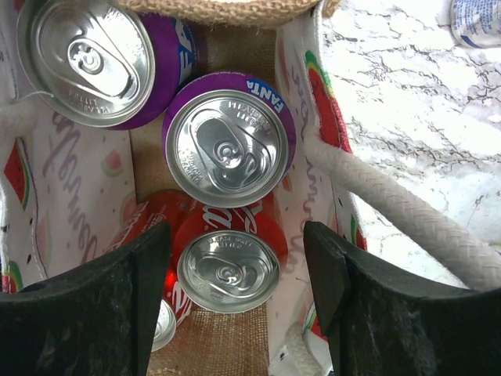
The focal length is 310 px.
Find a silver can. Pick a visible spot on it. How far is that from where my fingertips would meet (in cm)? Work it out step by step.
Where the fingertips would meet: at (237, 227), depth ≈ 14.9 cm
Silver can: at (228, 269), depth ≈ 16.0 cm
Ahead = object depth - fingertip depth = 16.0 - 14.9 = 1.1 cm
Right of the fingertips ≈ -0.5 cm
Down from the fingertips ≈ 2.3 cm
Straight-line distance = √(ahead² + right² + down²) = √(1.1² + (-0.5)² + 2.3²) = 2.6 cm
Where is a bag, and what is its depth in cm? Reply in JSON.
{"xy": [72, 186], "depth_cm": 17.9}
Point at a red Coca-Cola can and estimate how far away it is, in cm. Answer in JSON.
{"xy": [230, 252], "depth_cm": 15.7}
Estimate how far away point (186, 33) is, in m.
0.150
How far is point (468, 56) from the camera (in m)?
0.228
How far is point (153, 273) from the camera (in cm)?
12.0
